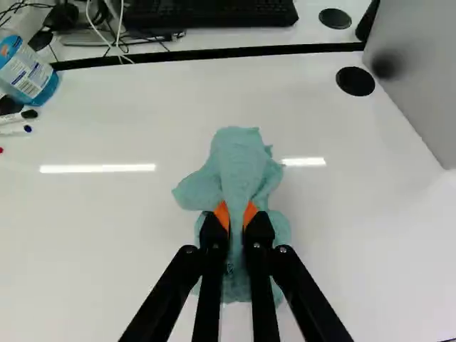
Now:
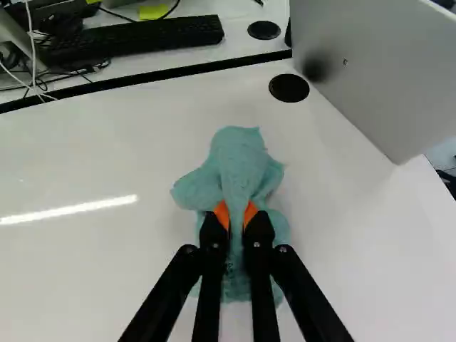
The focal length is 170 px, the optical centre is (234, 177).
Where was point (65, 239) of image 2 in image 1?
[155, 187]
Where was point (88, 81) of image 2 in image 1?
[166, 49]
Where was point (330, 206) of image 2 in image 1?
[382, 195]
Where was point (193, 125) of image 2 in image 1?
[263, 105]
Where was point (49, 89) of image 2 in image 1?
[130, 51]
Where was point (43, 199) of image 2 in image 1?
[132, 151]
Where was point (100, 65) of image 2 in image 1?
[177, 35]
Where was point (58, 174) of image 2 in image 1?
[144, 132]
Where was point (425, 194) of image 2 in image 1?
out of view
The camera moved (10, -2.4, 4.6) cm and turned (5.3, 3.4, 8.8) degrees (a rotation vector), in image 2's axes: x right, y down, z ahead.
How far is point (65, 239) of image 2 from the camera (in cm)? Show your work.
Match in image 1: (155, 187)
Lens distortion: too large to triangulate
Depth ≈ 25.0 cm
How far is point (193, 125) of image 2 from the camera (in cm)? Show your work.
Match in image 1: (263, 105)
Lens distortion: small
With the camera's turn undone = (263, 105) rotated by (-5.3, -3.4, -8.8) degrees = (242, 121)
Shift in x = 242 − 193 = 49 px
Pixels from centre = 242 − 234 = 8 px
Depth = (focal length × move right − pixels from centre × move ahead) / shift = (170 × 10 − 8 × 4.6) / 49 = (1700 − 36.8) / 49 = 1663.2 / 49 = 33.9 cm
